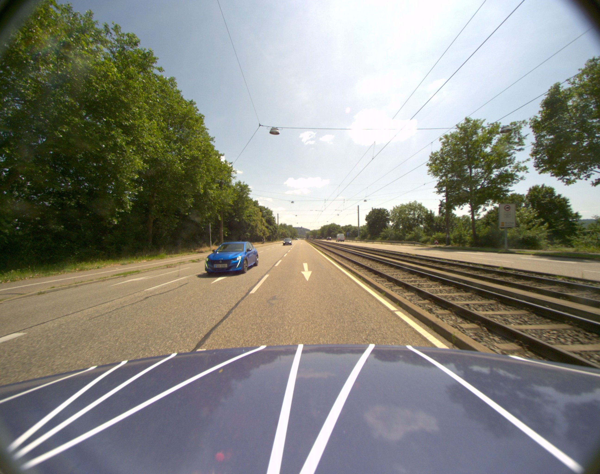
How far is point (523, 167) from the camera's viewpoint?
2800cm

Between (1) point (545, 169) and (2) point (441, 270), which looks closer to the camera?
(2) point (441, 270)

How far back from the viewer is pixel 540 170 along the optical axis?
67.8 ft

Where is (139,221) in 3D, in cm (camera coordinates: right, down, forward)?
(-1504, -167, 1964)

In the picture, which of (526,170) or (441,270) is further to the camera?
(526,170)

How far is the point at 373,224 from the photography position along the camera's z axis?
2555 inches

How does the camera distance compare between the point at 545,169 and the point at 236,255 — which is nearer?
the point at 236,255

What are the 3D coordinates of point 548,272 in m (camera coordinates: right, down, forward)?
(10.47, 1.42, 8.93)

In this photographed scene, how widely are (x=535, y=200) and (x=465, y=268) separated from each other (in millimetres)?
45485

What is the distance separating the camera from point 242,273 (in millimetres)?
9347

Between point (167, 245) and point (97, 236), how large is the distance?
621 cm

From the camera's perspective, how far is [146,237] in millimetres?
20453

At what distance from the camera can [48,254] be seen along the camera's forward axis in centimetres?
1374

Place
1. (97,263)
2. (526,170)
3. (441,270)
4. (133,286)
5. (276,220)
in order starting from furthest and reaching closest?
(276,220) → (526,170) → (97,263) → (441,270) → (133,286)

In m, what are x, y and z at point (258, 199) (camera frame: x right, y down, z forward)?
(-14.01, -13.03, 69.02)

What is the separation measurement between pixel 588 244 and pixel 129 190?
39196 millimetres

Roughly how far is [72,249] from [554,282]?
84.4 feet

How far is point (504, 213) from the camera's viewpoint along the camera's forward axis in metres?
20.8

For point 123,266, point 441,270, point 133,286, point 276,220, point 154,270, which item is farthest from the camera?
point 276,220

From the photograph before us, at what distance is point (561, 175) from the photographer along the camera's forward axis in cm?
1815

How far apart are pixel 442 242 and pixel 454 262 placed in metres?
29.1

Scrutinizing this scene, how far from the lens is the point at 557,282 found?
6849 millimetres

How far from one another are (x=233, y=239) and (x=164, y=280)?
32.7 m
